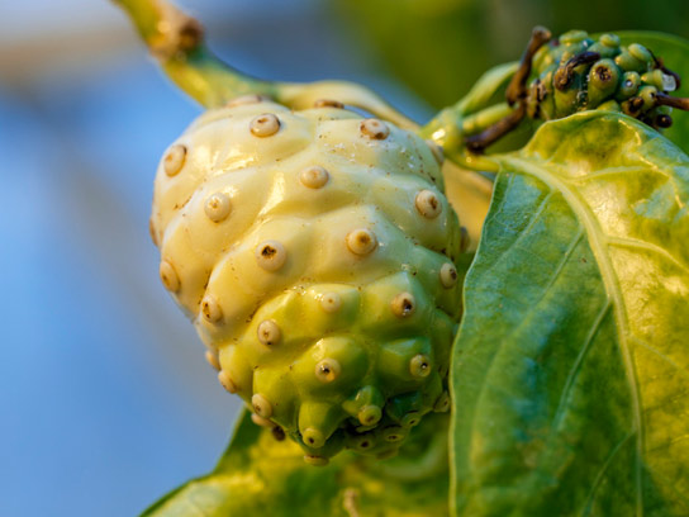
**Question:** how wide the noni fruit seen at (313, 268) is? Give it in centimetres. Format: JSON
**Answer:** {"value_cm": 5.3}

**Question:** how long is the fruit cluster seen at (599, 79) actually, not in the image
Give it in centimetres. Format: JSON
**Answer:** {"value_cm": 2.9}

**Question:** Between the noni fruit seen at (313, 268) and the fruit cluster seen at (599, 79), what's the distance? Give it in centimetres. Format: JSON
**Answer:** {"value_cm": 7.1}

**Question:** From the camera, how far is the noni fruit seen at (313, 268)? Give it in centimetres. Format: JSON
**Answer:** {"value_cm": 25.7}

